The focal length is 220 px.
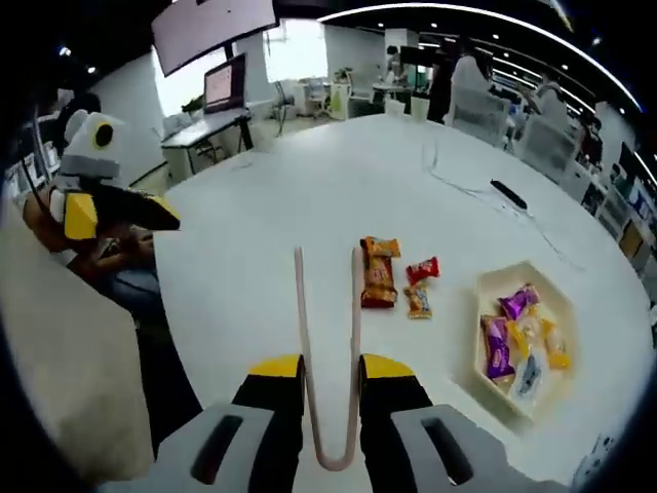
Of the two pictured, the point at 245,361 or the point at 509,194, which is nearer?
the point at 245,361

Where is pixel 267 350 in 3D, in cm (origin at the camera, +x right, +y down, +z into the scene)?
(-6.8, 10.1, 20.5)

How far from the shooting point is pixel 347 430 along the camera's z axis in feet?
0.477

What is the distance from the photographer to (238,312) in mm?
235

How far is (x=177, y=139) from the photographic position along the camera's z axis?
58.4cm

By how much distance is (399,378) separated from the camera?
0.268 feet

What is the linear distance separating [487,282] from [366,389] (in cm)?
23.2

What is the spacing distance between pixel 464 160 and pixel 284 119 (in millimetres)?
4348

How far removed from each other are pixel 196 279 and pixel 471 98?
182.2cm

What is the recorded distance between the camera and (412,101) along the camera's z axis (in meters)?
0.701

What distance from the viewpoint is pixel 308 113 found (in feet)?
12.469

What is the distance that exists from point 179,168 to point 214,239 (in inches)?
102.77

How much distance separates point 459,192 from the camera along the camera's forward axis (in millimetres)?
390

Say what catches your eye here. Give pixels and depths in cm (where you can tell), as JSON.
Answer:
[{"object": "thin cable", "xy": [460, 188]}, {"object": "small orange packet", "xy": [417, 299], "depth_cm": 23.0}, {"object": "red packet", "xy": [422, 271], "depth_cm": 24.4}, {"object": "long orange packet", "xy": [378, 276], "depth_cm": 23.1}, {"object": "cream tray", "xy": [478, 344]}, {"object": "black remote", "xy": [509, 194], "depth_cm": 37.5}]

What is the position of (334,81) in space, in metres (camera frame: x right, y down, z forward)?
(0.035, -3.183, 3.092)

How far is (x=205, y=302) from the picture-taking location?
0.244m

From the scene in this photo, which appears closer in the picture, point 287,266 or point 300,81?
point 287,266

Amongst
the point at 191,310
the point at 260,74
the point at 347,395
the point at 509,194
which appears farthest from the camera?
the point at 260,74
